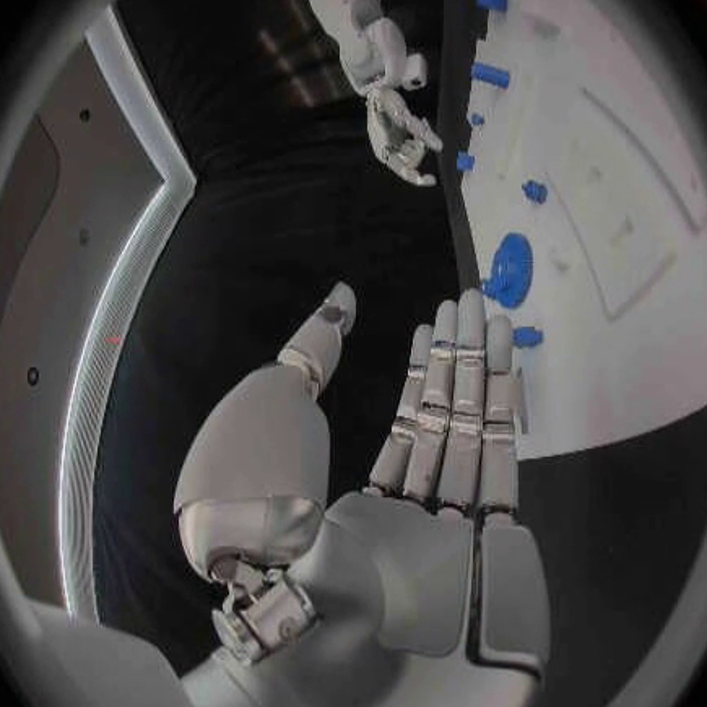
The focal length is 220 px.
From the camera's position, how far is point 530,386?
6.44 inches

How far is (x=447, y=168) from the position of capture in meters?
0.451

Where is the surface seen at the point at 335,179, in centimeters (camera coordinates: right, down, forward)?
(-10.0, -76.4, 107.4)

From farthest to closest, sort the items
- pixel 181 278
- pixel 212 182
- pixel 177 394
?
pixel 212 182
pixel 181 278
pixel 177 394

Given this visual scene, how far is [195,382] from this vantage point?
79.3 centimetres

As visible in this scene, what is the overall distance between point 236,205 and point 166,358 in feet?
2.775

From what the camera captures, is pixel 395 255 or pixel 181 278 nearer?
pixel 395 255

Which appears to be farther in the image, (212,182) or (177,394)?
(212,182)

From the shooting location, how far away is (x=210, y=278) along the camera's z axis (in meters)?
0.991

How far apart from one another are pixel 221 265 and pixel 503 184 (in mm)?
1199

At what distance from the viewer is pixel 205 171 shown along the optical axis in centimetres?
137.1

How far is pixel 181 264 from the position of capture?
111.2 centimetres

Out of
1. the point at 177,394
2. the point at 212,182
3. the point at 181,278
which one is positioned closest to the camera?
the point at 177,394

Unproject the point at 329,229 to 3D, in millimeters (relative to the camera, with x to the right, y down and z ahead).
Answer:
(-111, -450, 945)

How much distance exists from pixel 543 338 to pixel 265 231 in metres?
1.175

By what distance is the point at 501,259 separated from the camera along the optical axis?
0.618 ft

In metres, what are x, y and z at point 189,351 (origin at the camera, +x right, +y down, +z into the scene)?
(-0.757, -0.014, 0.856)

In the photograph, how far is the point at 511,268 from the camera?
0.175 metres

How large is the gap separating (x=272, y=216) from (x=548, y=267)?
1214 mm

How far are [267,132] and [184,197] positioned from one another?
2.702 ft

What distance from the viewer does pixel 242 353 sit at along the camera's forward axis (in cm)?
80.3

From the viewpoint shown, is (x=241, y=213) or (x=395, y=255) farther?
(x=241, y=213)

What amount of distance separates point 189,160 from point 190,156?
0.031 meters
